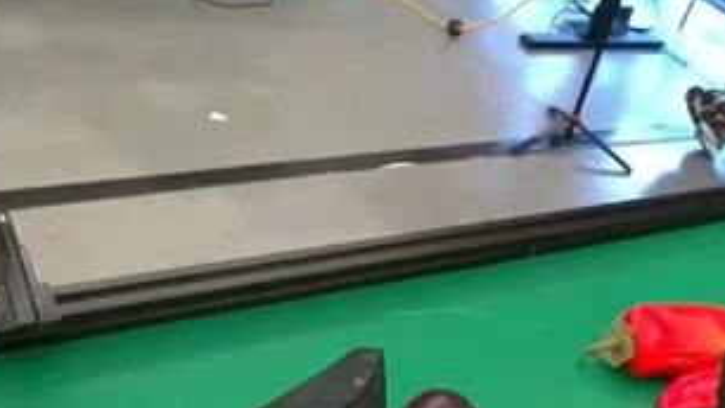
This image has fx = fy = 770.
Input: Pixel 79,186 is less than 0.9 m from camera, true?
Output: nope
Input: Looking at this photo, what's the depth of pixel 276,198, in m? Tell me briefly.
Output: Relative to the camera, pixel 276,198 sits at a depth of 1.771 m.
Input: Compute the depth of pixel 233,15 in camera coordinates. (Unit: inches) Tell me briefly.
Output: The camera sees pixel 233,15 at a depth of 98.1 in.
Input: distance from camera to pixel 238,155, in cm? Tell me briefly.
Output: In camera coordinates, pixel 238,155 has a depth of 188.5 cm.
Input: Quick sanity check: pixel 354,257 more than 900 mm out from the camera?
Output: nope
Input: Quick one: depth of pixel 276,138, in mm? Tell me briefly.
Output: Looking through the camera, pixel 276,138 is about 1963 mm away.
